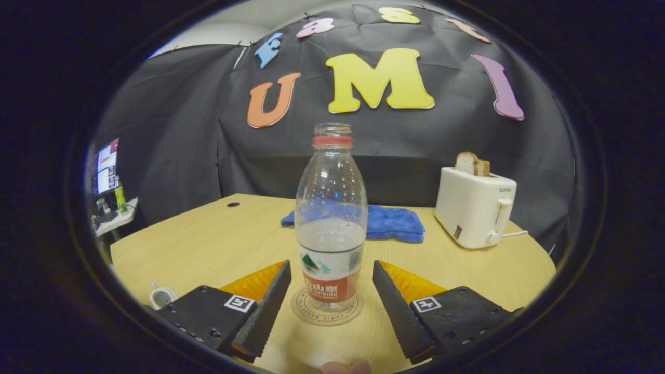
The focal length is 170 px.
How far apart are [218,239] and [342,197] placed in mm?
379

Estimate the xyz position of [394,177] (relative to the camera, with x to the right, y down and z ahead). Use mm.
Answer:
(187, -45, 482)

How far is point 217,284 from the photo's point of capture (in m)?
0.178

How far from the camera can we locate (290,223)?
0.416 meters

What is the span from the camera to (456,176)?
0.999ft

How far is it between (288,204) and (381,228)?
1.217ft

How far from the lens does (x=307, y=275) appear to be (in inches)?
5.33

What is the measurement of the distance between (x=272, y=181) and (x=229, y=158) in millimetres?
372

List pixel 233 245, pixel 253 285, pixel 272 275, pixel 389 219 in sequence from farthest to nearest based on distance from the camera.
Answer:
pixel 389 219 > pixel 233 245 > pixel 272 275 > pixel 253 285

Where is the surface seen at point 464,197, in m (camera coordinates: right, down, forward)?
(0.274, 0.015, 0.268)

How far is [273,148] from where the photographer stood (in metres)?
0.633

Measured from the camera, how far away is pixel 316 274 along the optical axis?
0.128 metres

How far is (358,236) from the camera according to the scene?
0.130m

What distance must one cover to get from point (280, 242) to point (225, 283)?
170 millimetres

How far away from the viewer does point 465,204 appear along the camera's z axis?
26.2 centimetres

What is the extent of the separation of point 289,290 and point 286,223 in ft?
0.769

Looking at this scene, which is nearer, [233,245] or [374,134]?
[233,245]

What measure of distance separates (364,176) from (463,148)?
1.096 feet

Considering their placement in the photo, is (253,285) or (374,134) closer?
(253,285)

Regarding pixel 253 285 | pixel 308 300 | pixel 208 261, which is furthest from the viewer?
pixel 208 261

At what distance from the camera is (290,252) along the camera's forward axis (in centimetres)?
30.3

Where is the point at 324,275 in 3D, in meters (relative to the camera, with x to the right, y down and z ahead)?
(-0.008, 0.083, 0.127)
